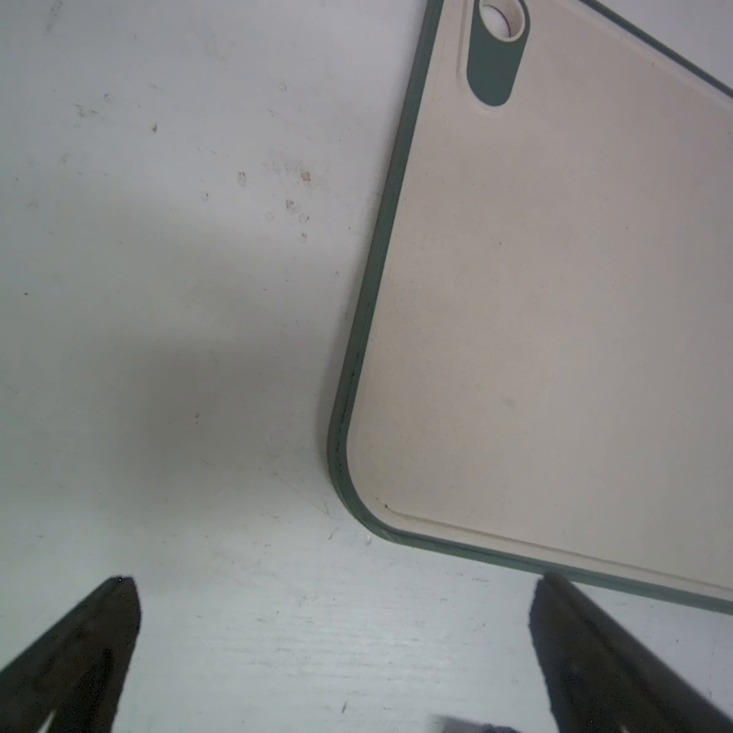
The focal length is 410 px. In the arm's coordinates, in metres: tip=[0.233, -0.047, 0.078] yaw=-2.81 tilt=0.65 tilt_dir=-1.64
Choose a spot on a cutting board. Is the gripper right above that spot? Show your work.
Cutting board: pixel (630, 398)
Where the gripper would land: (289, 519)
Error right in the image ≈ 0.174 m
Error up in the image ≈ 0.045 m
Image right, in the arm's axes = (cos(yaw), sin(yaw)) = (cos(-2.81), sin(-2.81)) = (-0.946, -0.326)
Image up, in the arm's axes = (-sin(yaw), cos(yaw)) = (0.326, -0.946)
Move = error right × image right + error up × image up = 0.174 × (-0.946, -0.326) + 0.045 × (0.326, -0.946) = (-0.150, -0.099) m
Goal = tip + move = (0.233, -0.047) + (-0.150, -0.099) = (0.083, -0.146) m
Length of the move = √((-0.150)² + (-0.099)²) = 0.180 m
Lined up (within 0.02 m)? 0.180 ≥ 0.02, so no
